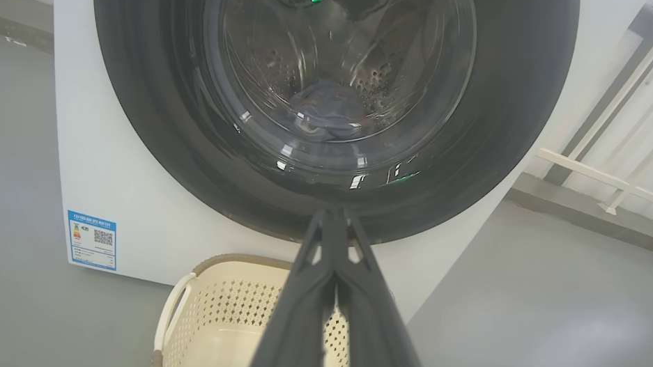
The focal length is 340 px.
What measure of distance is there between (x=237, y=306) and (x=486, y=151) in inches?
16.90

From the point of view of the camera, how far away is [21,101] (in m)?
0.81

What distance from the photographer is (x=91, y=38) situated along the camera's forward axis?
1.140ft

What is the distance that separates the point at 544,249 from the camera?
43.33 inches

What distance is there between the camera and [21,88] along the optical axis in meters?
0.84

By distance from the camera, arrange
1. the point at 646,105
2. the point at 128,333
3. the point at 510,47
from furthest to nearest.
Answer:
the point at 646,105 > the point at 128,333 > the point at 510,47

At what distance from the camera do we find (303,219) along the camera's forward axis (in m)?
0.42

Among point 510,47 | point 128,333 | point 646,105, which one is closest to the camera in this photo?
point 510,47

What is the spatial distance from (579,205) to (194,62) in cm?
153.9

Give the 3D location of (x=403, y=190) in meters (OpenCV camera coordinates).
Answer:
(0.096, 0.009, 0.414)

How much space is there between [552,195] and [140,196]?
147.1 cm

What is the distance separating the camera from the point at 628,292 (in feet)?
3.40

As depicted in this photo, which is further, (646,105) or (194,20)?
(646,105)

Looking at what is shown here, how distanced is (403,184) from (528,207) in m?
1.17

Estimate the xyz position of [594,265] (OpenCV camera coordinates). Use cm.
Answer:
(92.5, 28.8, 112.0)

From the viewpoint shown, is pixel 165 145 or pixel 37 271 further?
pixel 37 271

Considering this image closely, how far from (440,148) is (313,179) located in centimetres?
15.7

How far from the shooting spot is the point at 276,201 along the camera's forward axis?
418 millimetres

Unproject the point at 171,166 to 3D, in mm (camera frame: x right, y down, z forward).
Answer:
(-178, -20, 398)

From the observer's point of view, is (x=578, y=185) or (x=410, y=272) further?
(x=578, y=185)

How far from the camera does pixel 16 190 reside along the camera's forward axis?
62.9 centimetres

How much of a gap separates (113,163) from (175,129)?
12.4 cm

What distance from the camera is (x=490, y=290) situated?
0.85m
